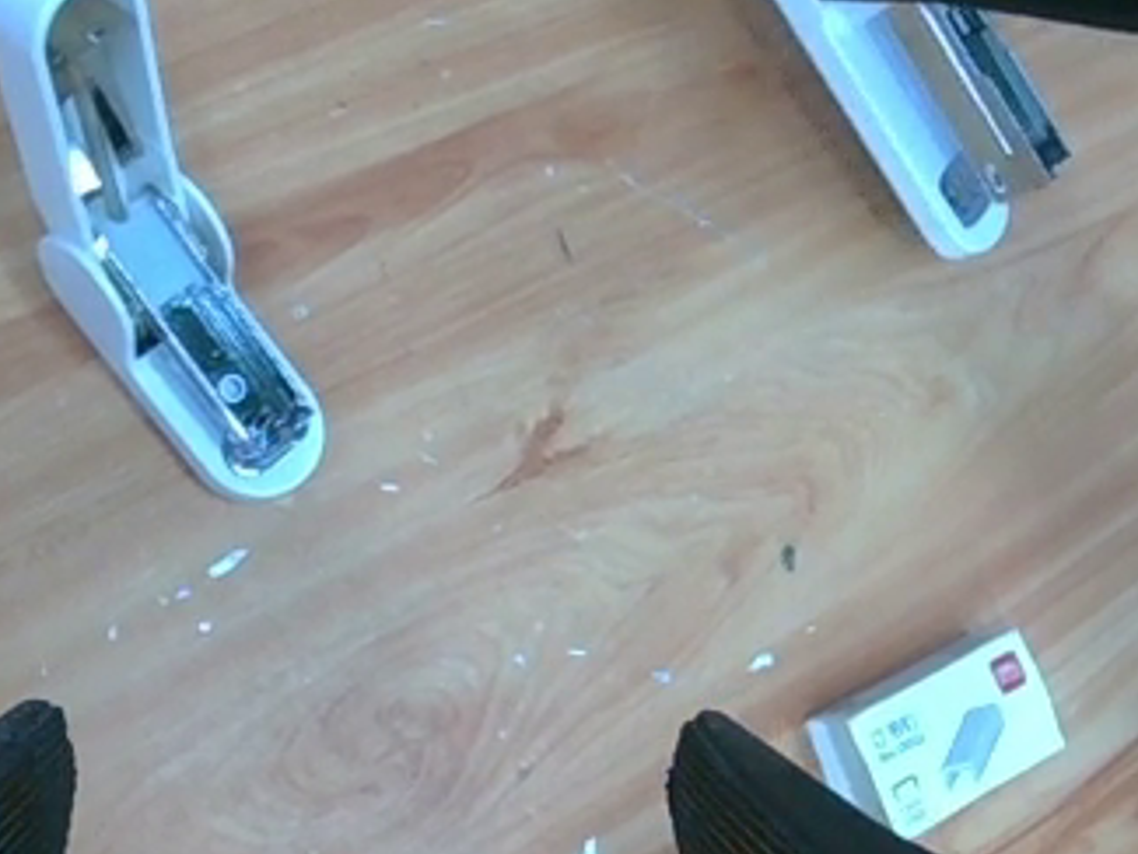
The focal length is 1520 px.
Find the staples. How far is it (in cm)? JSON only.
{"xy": [940, 729], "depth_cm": 33.6}
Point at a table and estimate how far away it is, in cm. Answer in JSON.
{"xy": [614, 355], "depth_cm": 33.6}
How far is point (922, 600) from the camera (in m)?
0.359
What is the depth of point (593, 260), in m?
0.337
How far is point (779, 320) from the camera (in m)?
0.353
